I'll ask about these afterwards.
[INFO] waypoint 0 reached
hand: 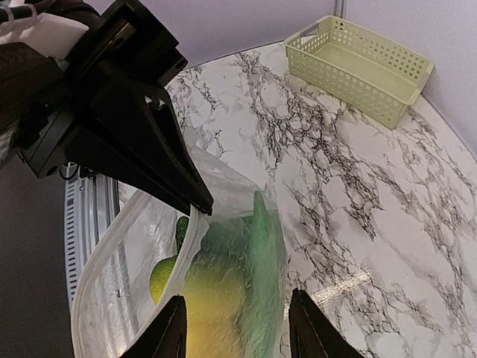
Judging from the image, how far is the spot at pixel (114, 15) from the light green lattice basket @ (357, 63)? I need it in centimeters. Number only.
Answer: 62.4
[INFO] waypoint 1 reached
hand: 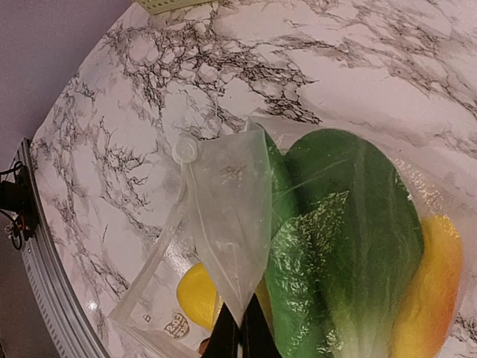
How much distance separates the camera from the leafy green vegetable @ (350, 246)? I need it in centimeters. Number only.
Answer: 13.3
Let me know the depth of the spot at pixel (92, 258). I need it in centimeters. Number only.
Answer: 31.1
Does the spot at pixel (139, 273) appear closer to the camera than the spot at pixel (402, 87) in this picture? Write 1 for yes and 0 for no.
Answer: 0
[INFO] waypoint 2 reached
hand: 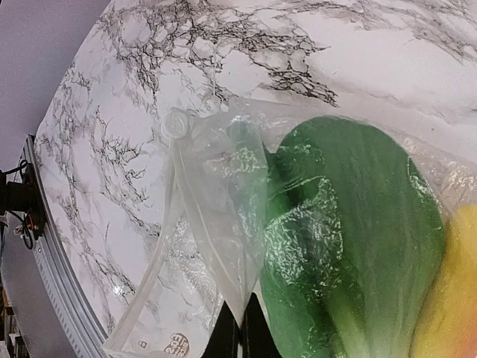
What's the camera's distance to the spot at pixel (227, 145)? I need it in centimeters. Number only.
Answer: 22.7
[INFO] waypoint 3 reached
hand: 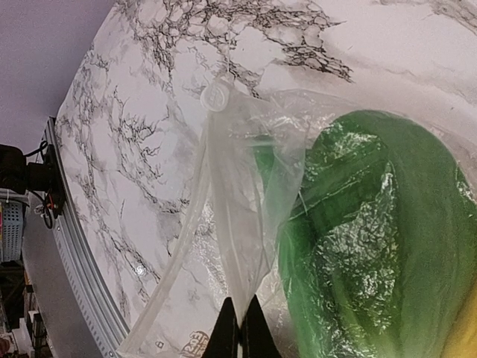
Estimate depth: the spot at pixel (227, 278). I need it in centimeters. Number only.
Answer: 20.9
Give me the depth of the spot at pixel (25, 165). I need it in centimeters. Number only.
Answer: 41.7
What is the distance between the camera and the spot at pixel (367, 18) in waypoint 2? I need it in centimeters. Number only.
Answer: 17.8
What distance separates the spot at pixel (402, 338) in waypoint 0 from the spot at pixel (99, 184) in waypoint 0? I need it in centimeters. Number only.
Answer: 59.8
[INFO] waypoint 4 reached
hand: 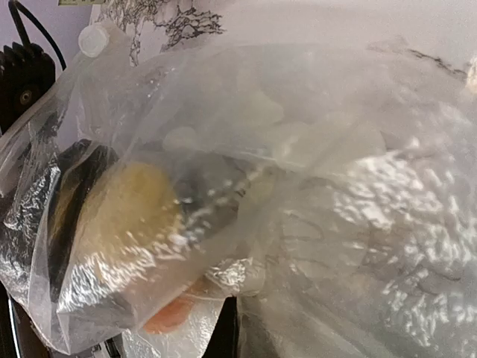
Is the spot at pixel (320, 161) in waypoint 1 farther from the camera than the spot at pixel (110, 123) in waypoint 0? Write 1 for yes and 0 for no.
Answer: 1
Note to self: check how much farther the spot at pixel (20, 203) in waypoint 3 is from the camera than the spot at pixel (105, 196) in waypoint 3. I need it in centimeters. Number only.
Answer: 33.7
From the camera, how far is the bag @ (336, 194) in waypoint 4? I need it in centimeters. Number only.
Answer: 8.1
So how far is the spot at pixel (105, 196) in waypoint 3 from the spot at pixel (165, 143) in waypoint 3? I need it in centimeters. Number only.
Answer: 14.4
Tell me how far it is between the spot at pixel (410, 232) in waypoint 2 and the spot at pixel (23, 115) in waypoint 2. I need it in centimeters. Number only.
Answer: 78.8
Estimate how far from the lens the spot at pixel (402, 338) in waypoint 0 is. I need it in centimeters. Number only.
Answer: 26.1
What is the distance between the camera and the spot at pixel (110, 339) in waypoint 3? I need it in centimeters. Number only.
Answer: 31.7
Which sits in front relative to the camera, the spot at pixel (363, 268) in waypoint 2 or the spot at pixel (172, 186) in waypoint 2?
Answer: spot at pixel (363, 268) in waypoint 2
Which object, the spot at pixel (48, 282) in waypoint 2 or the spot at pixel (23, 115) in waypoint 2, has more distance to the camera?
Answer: spot at pixel (23, 115) in waypoint 2
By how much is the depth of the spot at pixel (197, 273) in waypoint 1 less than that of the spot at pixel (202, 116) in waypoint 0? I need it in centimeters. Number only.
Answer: 32.8
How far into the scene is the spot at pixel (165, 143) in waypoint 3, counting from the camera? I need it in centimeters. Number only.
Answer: 27.4
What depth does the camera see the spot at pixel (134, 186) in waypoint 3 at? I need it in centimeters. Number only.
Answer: 29.8
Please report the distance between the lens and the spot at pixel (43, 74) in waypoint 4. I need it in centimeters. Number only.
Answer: 9.4
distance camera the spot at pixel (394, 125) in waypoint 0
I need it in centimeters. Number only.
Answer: 42.1
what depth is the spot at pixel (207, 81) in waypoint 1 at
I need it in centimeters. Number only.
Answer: 30.6
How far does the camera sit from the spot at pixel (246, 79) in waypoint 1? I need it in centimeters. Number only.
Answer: 28.3
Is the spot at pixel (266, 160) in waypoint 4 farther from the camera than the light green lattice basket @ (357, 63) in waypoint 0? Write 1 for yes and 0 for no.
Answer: 0
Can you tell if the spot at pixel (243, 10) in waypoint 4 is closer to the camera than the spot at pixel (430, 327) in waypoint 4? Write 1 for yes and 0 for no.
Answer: 0
